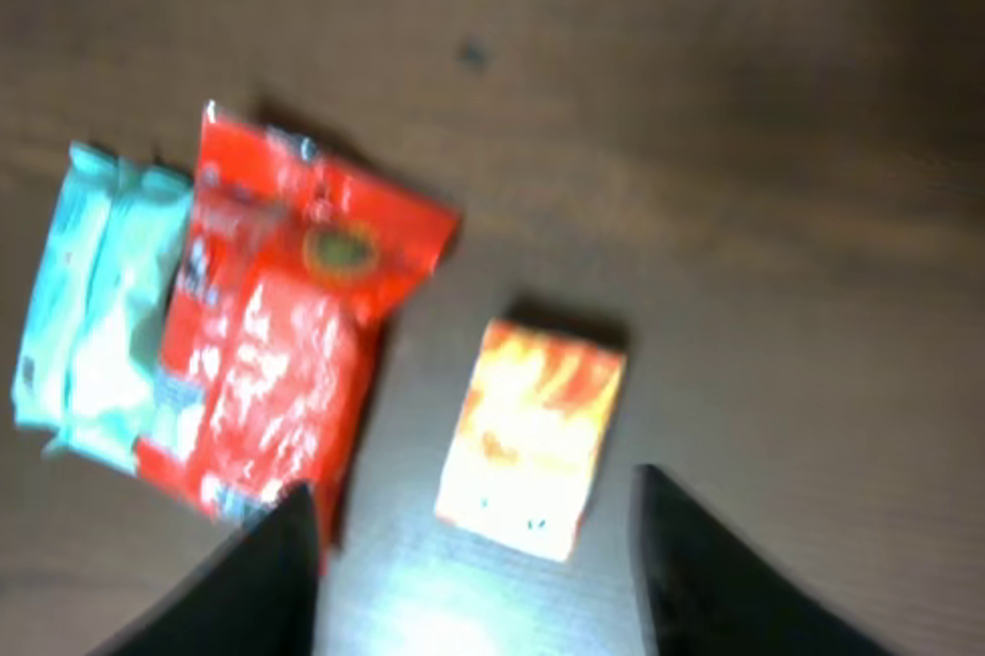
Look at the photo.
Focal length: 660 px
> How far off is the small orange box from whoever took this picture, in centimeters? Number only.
23.2
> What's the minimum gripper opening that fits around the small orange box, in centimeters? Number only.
5.0
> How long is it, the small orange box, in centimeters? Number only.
7.8
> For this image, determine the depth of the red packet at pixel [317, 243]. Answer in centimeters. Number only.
25.5
